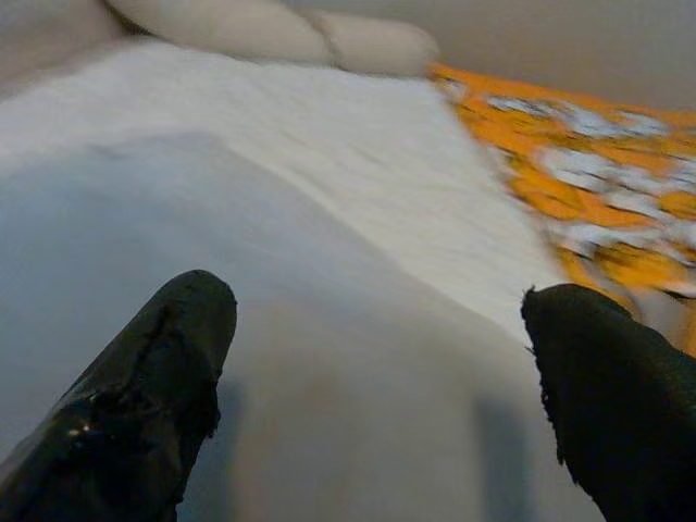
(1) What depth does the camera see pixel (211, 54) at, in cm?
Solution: Around 90.3 cm.
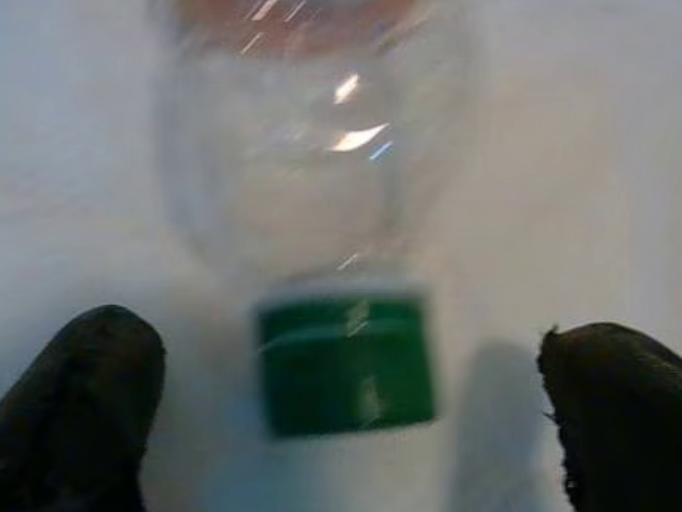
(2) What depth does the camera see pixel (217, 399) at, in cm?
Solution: Around 11.2 cm.
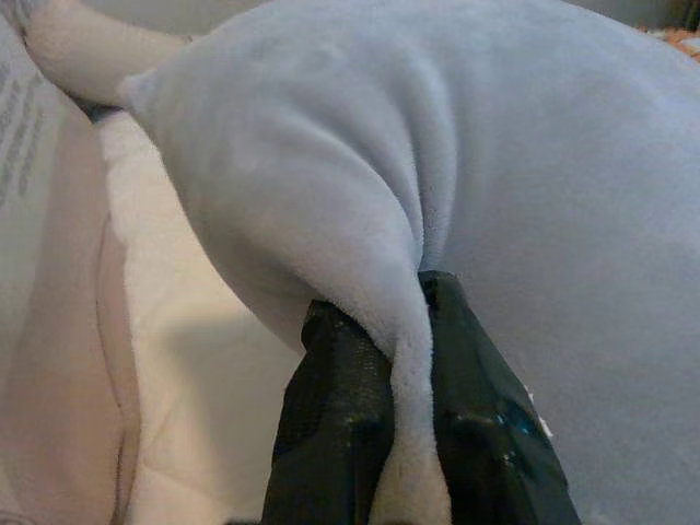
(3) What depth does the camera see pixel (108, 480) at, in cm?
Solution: Around 28.2 cm.
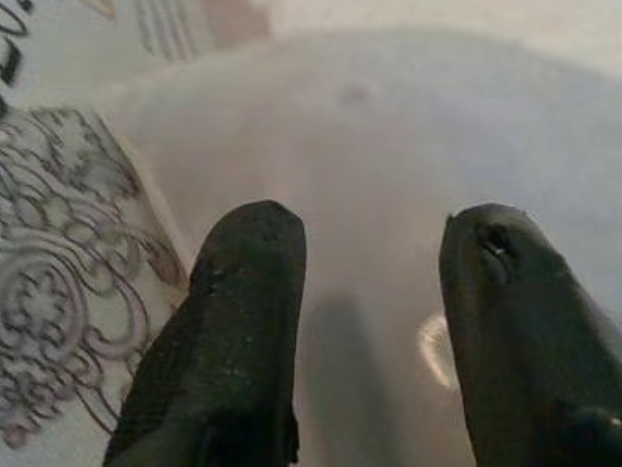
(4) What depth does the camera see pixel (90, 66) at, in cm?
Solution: Around 33.2 cm.
